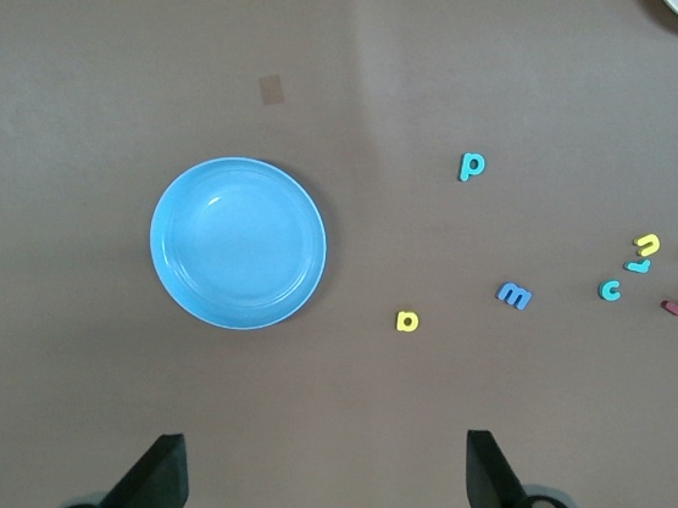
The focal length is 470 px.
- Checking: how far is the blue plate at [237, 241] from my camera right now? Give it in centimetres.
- 55.6 cm
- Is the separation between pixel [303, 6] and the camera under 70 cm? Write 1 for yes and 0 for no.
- 1
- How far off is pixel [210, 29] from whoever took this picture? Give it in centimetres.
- 51.4 cm
